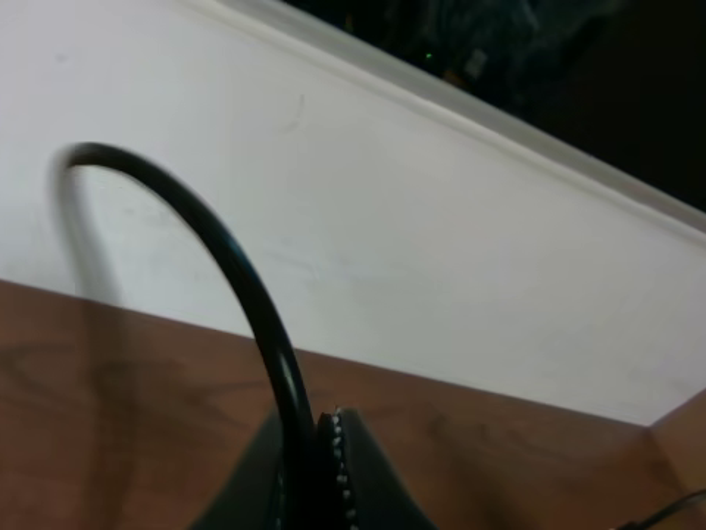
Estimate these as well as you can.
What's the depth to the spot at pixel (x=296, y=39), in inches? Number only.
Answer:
16.0
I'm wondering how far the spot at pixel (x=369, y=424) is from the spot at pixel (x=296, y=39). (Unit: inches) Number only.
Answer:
18.2
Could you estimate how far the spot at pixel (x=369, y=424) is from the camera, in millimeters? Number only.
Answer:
625
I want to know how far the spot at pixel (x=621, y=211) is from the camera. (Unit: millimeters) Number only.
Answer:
594
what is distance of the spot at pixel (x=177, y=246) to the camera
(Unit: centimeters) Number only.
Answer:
51.3
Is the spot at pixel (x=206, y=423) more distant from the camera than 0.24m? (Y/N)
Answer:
Y.
